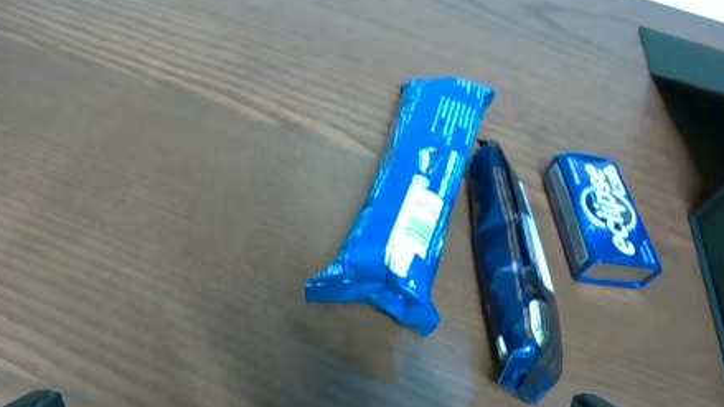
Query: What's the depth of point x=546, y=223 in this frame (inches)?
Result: 12.4 inches.
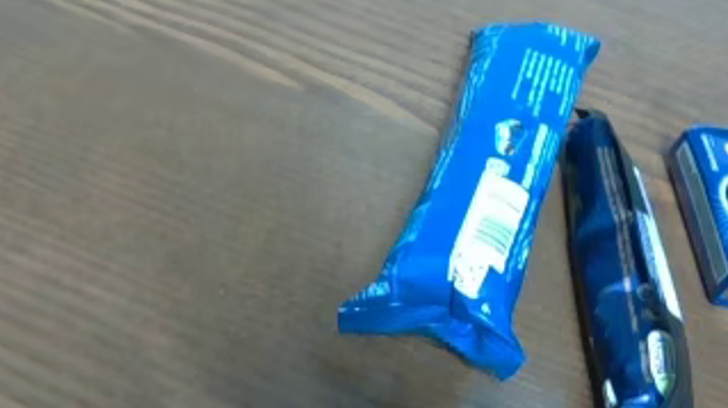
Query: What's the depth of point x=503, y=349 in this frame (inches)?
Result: 8.7 inches.
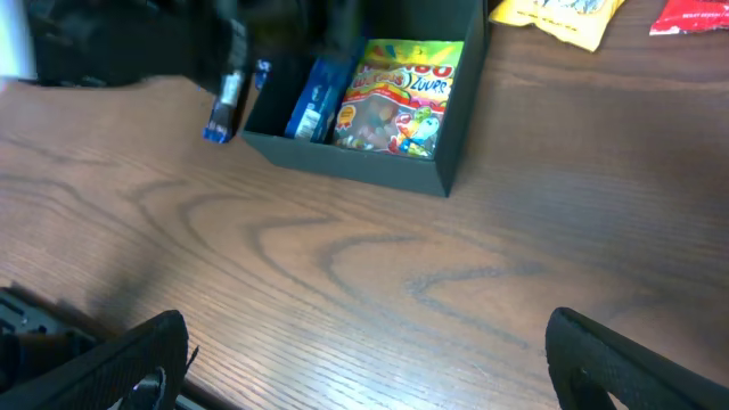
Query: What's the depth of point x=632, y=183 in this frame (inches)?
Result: 12.1 inches.
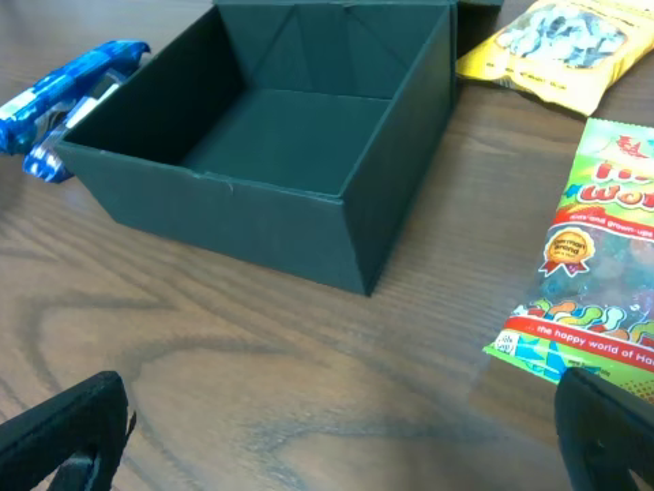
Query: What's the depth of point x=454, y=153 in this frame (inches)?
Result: 12.1 inches.
